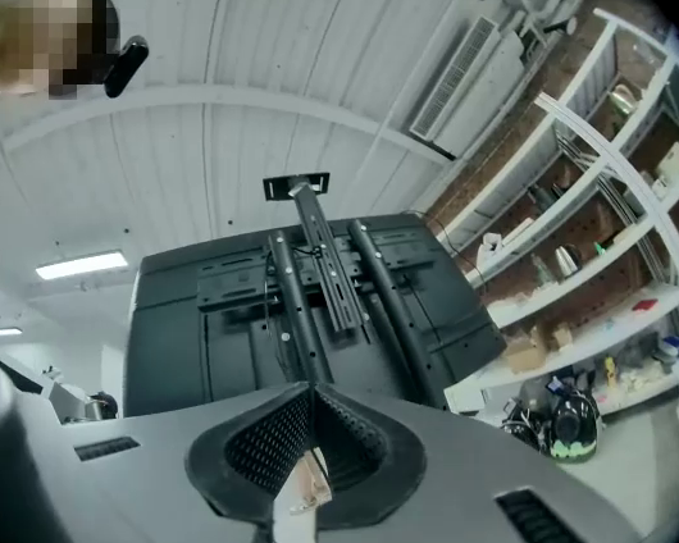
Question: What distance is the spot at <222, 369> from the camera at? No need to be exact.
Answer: 0.4 metres

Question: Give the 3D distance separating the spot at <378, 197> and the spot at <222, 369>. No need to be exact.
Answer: 2.5 metres

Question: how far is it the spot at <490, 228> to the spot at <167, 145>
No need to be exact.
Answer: 3.0 metres

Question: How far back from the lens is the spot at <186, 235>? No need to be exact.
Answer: 1.7 metres

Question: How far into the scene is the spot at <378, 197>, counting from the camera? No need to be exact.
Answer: 2.4 metres

